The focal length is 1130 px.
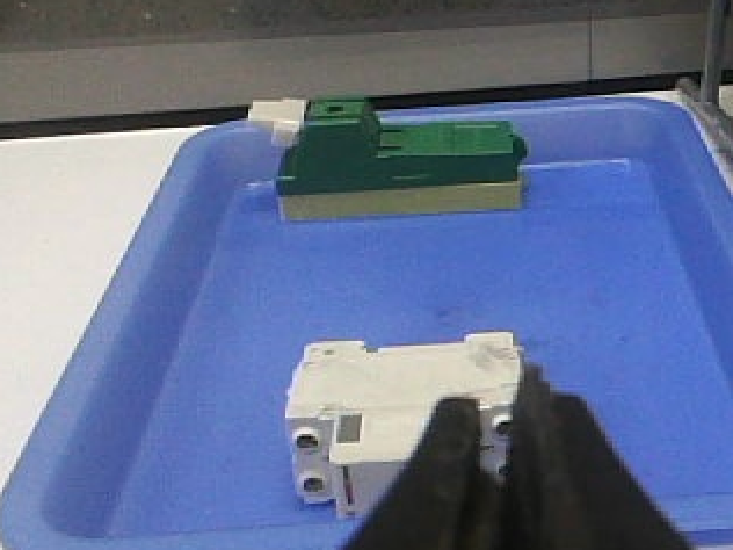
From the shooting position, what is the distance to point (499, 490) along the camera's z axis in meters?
0.120

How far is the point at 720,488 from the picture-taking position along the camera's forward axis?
363 millimetres

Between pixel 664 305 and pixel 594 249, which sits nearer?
pixel 664 305

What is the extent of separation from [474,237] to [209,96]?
233mm

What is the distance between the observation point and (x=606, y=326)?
0.451m

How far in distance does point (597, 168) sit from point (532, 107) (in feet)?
0.153

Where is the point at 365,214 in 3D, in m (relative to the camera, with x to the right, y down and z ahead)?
(-0.001, -0.029, 0.554)

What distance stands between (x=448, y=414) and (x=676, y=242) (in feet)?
1.317

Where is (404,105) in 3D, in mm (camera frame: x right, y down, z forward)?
(23, -103, 693)

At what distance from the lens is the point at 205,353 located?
469 millimetres

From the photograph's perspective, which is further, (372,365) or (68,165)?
(68,165)

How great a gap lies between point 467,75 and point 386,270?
21.4 centimetres

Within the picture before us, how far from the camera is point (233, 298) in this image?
0.505 m

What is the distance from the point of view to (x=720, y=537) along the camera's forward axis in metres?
0.336

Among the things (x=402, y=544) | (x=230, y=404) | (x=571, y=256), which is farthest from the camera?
(x=571, y=256)

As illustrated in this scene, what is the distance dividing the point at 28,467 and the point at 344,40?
0.365m

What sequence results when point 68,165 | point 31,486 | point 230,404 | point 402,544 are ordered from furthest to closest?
point 68,165 → point 230,404 → point 31,486 → point 402,544

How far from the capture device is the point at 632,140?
1.892 feet

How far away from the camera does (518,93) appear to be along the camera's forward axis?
0.685 metres

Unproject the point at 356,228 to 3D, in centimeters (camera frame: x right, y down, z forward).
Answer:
(-0.5, -2.2, 54.8)

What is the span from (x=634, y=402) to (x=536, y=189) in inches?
7.12

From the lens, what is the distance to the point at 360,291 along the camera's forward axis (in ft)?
1.637
